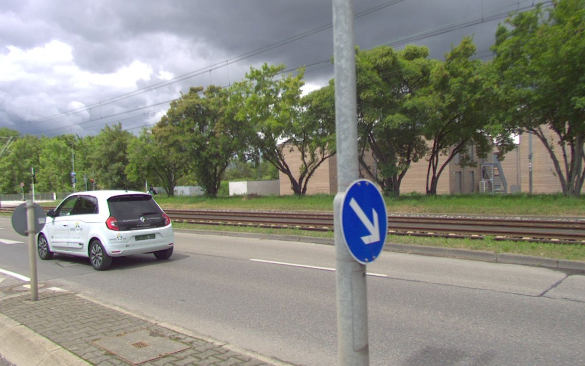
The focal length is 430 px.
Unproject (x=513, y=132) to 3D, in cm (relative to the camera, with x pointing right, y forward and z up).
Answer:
(1001, 1989, 222)

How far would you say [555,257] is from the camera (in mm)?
7614

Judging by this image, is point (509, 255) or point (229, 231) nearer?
point (509, 255)

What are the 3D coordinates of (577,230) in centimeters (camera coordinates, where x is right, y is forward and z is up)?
(799, 1231, -129)

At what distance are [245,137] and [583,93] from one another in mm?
19048

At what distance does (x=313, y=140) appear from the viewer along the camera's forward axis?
96.8 feet

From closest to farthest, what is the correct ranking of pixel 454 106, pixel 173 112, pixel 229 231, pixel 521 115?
pixel 229 231, pixel 521 115, pixel 454 106, pixel 173 112

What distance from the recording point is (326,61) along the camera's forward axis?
2.15m

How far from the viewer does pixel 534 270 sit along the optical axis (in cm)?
729

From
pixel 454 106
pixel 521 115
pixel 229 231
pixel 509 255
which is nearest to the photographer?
pixel 509 255

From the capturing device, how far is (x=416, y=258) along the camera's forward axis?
8551 mm

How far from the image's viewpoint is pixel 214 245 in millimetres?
11492

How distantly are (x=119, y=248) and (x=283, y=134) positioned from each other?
81.8 ft

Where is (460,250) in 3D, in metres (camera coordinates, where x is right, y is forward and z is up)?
(3.37, 8.77, -1.32)

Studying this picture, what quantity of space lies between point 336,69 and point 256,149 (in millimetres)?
28391

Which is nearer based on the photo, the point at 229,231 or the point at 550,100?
the point at 229,231

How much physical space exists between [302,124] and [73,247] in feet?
62.7

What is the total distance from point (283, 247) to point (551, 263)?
222 inches

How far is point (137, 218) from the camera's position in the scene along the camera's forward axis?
7.77 meters

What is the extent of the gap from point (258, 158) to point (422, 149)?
1232 cm

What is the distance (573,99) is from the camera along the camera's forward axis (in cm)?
1625

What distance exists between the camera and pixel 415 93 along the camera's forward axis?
69.6 feet

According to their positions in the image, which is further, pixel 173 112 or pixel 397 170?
pixel 173 112
